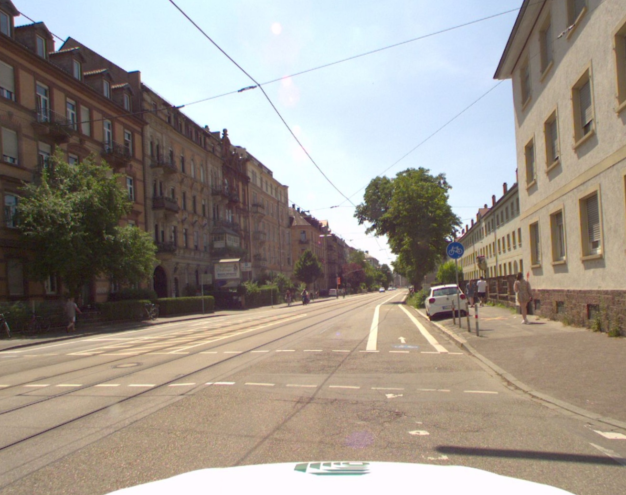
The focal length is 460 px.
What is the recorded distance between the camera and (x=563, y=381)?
696 cm

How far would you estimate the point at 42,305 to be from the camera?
23489 mm

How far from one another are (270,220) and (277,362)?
65.2 meters

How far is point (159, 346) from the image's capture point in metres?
14.8

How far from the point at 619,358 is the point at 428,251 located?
28.4m

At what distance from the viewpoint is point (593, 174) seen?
11.5 metres

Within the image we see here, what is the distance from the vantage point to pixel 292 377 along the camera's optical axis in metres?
8.16

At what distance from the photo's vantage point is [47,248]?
24662 millimetres

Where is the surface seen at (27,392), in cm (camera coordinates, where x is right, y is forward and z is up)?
(-503, 814, -255)

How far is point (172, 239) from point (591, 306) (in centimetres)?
3731

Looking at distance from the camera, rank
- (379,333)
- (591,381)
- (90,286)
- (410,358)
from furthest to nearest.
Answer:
(90,286) → (379,333) → (410,358) → (591,381)

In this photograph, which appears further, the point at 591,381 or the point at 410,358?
the point at 410,358

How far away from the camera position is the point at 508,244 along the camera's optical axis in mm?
50402

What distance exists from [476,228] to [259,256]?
114ft

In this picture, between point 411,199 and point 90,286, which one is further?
point 411,199

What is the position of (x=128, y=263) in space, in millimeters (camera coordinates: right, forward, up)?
(-9665, 24567, -861)

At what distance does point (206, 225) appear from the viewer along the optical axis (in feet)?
166

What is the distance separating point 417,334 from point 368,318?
7159 millimetres

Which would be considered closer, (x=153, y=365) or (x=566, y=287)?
(x=153, y=365)

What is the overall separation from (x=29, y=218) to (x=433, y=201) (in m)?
27.1

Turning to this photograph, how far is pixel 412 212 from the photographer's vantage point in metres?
36.6

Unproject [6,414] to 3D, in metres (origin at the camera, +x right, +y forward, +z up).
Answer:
(-4.43, 6.65, -2.40)

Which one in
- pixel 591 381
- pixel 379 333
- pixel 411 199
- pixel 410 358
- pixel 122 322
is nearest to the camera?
pixel 591 381
